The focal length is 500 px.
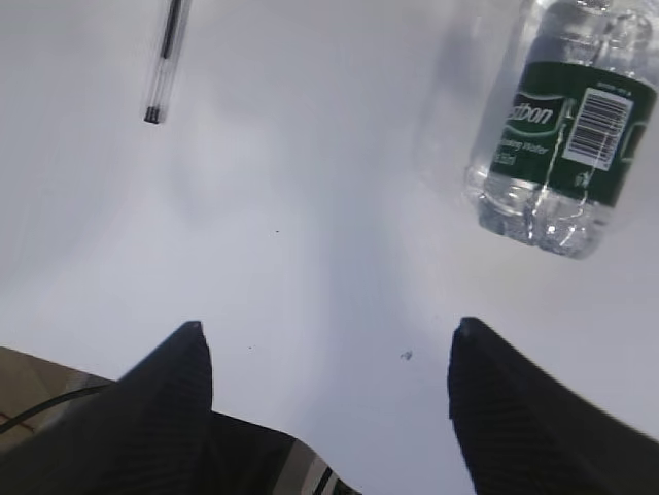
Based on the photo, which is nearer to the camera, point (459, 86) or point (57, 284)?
point (459, 86)

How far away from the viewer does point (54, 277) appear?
1.053 feet

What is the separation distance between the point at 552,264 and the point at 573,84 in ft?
0.35

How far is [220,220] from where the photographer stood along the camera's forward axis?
0.30 meters

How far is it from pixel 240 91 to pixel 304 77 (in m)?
0.04

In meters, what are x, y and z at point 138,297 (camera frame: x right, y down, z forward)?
(-0.120, 0.043, 0.316)

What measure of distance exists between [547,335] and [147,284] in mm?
240

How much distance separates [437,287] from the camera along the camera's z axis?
11.63 inches

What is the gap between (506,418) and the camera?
8.7 centimetres

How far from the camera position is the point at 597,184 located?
0.22 metres

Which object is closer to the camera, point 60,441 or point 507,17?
point 60,441

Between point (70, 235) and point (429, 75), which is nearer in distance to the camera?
point (429, 75)

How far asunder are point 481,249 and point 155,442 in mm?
235

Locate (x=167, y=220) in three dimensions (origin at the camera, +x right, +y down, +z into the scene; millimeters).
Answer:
(-99, -5, 307)

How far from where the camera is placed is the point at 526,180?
23.0 cm

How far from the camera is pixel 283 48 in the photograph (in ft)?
0.93

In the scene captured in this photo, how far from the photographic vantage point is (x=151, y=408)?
0.276 feet
